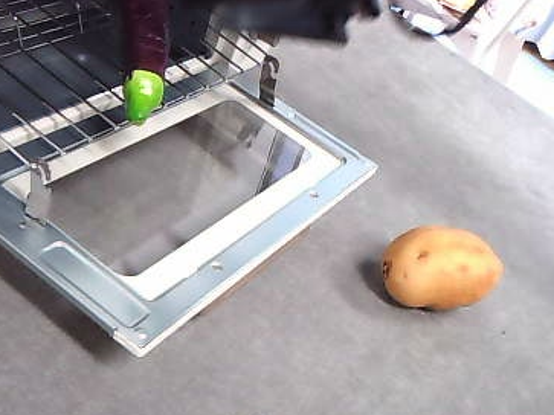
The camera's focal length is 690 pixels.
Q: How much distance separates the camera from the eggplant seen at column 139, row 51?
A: 47.8 centimetres
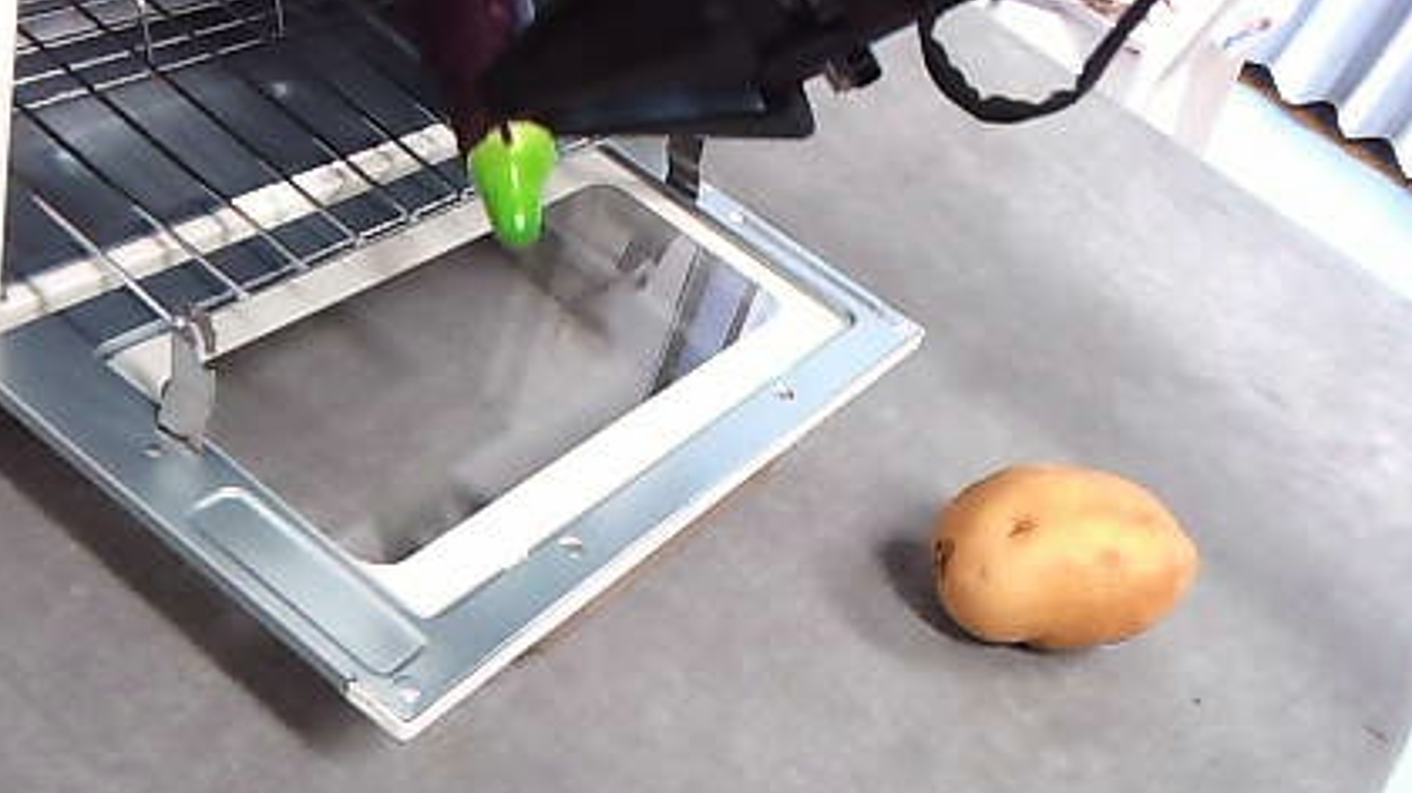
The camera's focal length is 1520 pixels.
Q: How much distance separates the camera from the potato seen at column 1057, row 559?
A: 50.0 centimetres
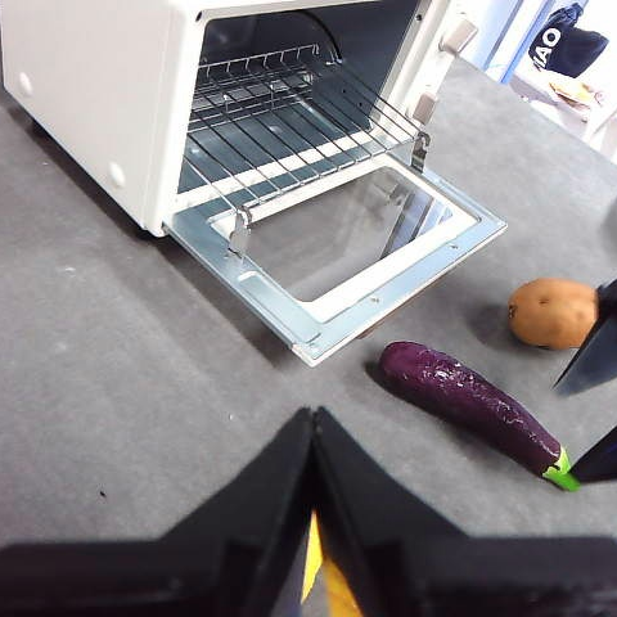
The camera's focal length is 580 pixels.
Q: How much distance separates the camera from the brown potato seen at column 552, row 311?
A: 49.9 centimetres
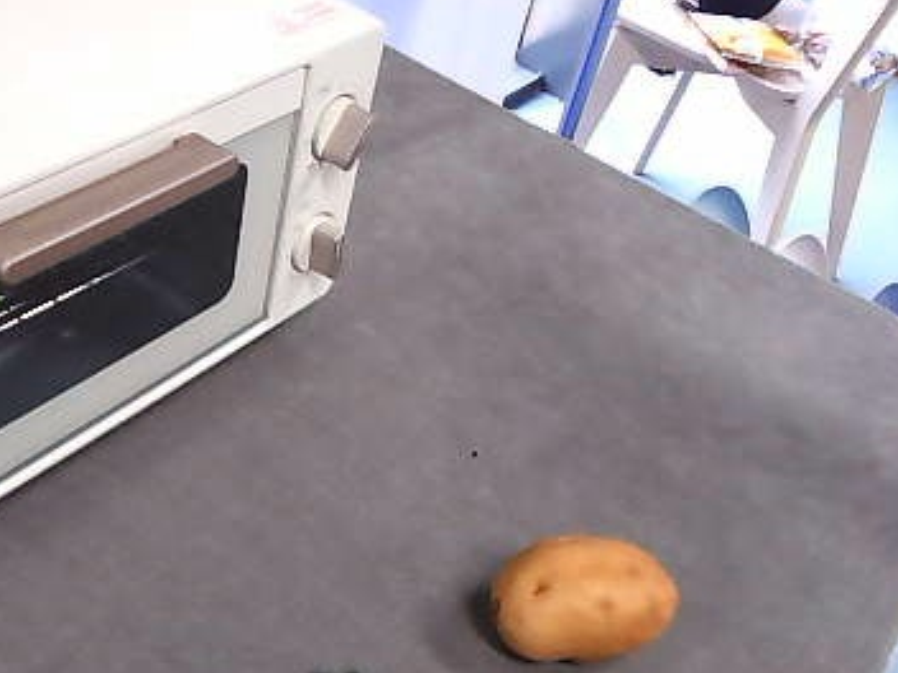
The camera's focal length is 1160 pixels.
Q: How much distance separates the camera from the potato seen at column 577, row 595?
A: 55.9 centimetres
